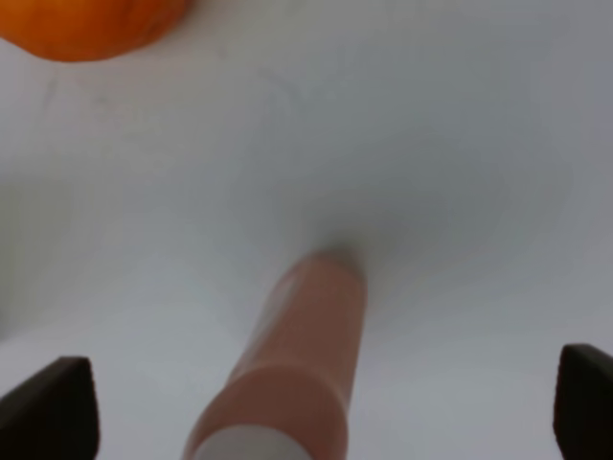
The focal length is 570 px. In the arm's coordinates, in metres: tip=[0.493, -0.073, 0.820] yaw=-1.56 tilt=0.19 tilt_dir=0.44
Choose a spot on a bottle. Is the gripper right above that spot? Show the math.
Bottle: at (298, 356)
Spot straight below the gripper: (336, 265)
Gap right in the image ≈ -0.009 m
Gap up in the image ≈ -0.007 m
Image right, in the arm's axes = (cos(yaw), sin(yaw)) = (cos(-1.56), sin(-1.56)) = (0.011, -1.000)
Image up, in the arm's axes = (-sin(yaw), cos(yaw)) = (1.000, 0.011)
Move = gap right · image right + gap up · image up = -0.009 · (0.011, -1.000) + (-0.007) · (1.000, 0.011) = (-0.007, 0.009) m
Goal = tip + move = (0.493, -0.073) + (-0.007, 0.009) = (0.486, -0.064) m
Length of the move = √((-0.007)² + 0.009²) = 0.011 m
Lined up (within 0.02 m)? 0.011 < 0.02, so yes
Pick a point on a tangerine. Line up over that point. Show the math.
Tangerine: at (85, 23)
Spot straight below the gripper: (336, 265)
Gap right in the image ≈ -0.065 m
Gap up in the image ≈ 0.077 m
Image right, in the arm's axes = (cos(yaw), sin(yaw)) = (cos(-1.56), sin(-1.56)) = (0.011, -1.000)
Image up, in the arm's axes = (-sin(yaw), cos(yaw)) = (1.000, 0.011)
Move = gap right · image right + gap up · image up = -0.065 · (0.011, -1.000) + 0.077 · (1.000, 0.011) = (0.076, 0.066) m
Goal = tip + move = (0.493, -0.073) + (0.076, 0.066) = (0.569, -0.007) m
Length of the move = √(0.076² + 0.066²) = 0.101 m
Lined up to begin with (within 0.02 m)? 0.101 ≥ 0.02, so no
